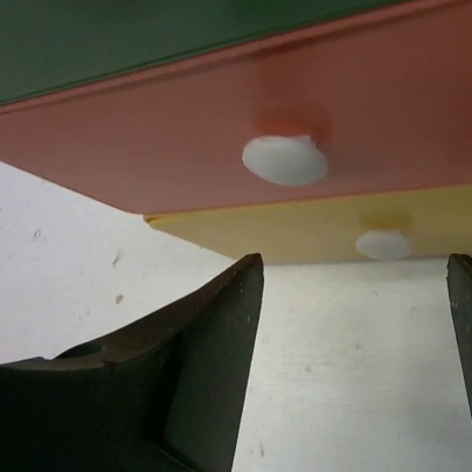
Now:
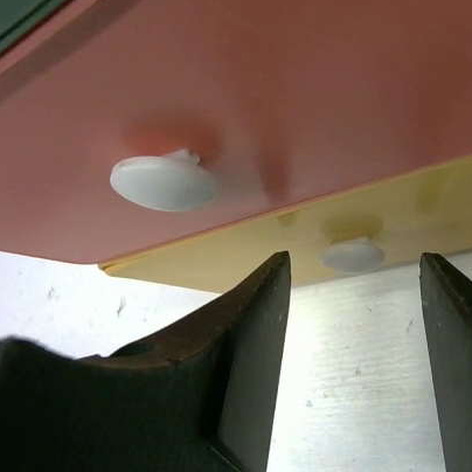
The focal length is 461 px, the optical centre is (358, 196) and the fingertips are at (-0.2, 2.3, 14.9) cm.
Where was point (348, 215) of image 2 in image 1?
[389, 210]
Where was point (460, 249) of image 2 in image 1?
[470, 252]
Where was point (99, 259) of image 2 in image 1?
[149, 211]
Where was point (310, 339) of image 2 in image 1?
[313, 313]
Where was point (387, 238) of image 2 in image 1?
[415, 234]
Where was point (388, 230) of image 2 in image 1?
[417, 228]
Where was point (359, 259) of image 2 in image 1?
[388, 247]
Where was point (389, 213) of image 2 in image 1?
[421, 214]
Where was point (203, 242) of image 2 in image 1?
[255, 212]
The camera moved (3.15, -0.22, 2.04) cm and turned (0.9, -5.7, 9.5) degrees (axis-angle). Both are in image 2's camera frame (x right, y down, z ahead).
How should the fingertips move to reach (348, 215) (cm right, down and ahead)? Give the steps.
Match in image 1: (389, 210)
Lens distortion: small
Without the rotation = (389, 210) rotated by (-0.9, 5.7, -9.5) degrees = (438, 208)
Disparity in x = 438 − 348 = 90 px
Pixels from centre = 438 − 358 = 80 px
Depth = (focal length × move right − pixels from centre × move ahead) ÷ disparity = (461 × 3.15 − 80 × 2.04) ÷ 90 = (1452.15 − 163.2) ÷ 90 = 1288.95 ÷ 90 = 14.3 cm
Right of the camera = (x − centre x) × depth ÷ focal length = (348 − 358) × 14.3 ÷ 461 = -0.3 cm
Down from the camera = (y − centre y) × depth ÷ focal length = (215 − 196) × 14.3 ÷ 461 = 0.6 cm
Offset = (right, down, depth) − fingertips = (-0.3, 0.6, 14.3) − (-0.2, 2.3, 14.9) = (-0.1, -1.7, -0.6) cm
Would closing now pinch that exact spot? maybe
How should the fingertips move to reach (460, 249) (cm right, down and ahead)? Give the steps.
Match in image 1: (470, 252)
Lens distortion: small
Without the rotation = (470, 252) rotated by (-0.9, 5.7, -9.5) degrees = (529, 237)
Disparity in x = 529 − 460 = 69 px
Pixels from centre = 529 − 358 = 171 px
Depth = (focal length × move right − pixels from centre × move ahead) ÷ disparity = (461 × 3.15 − 171 × 2.04) ÷ 69 = (1452.15 − 348.84) ÷ 69 = 1103.31 ÷ 69 = 16.0 cm
Right of the camera = (x − centre x) × depth ÷ focal length = (460 − 358) × 16.0 ÷ 461 = 3.5 cm
Down from the camera = (y − centre y) × depth ÷ focal length = (249 − 196) × 16.0 ÷ 461 = 1.8 cm
Offset = (right, down, depth) − fingertips = (3.5, 1.8, 16.0) − (-0.2, 2.3, 14.9) = (3.7, -0.5, 1.1) cm
Would closing now pinch that exact spot? maybe
